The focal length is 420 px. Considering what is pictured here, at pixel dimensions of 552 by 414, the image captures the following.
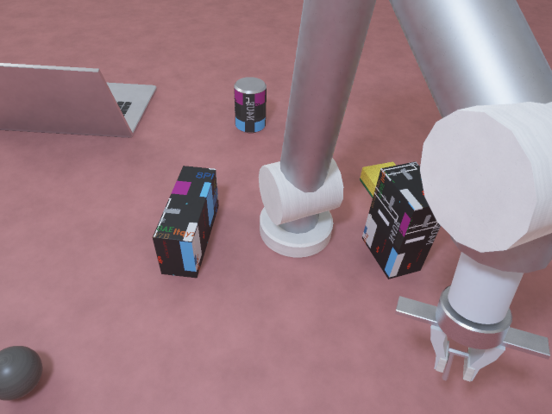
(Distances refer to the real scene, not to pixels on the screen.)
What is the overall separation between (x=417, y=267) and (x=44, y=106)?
806 millimetres

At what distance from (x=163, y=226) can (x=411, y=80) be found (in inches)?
35.70

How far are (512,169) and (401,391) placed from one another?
41.9 cm

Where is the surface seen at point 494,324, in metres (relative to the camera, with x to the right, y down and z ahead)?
(0.192, 0.103, 0.368)

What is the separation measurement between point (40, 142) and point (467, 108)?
3.058 ft

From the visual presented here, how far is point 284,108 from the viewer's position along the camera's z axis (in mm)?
1088

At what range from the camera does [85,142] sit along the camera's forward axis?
37.32 inches

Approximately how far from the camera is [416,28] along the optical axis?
1.044 feet

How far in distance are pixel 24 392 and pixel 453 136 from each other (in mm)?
567

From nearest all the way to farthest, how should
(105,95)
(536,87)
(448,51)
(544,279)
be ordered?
(536,87) < (448,51) < (544,279) < (105,95)

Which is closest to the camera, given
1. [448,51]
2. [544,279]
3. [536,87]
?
[536,87]

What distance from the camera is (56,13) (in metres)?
1.49

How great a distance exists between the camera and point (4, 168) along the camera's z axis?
0.87 m

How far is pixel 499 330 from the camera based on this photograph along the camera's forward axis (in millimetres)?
363

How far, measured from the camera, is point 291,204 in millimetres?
650

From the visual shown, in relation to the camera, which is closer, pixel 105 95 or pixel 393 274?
pixel 393 274

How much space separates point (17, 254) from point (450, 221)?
69.9cm

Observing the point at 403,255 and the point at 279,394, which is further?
the point at 403,255

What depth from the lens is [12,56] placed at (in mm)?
1238

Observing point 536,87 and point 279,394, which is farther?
point 279,394

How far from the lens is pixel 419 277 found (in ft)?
2.33

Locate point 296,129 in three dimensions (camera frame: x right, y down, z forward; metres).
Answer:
(0.027, -0.105, 0.569)

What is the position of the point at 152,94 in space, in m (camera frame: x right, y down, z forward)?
(-0.322, -0.293, 1.091)
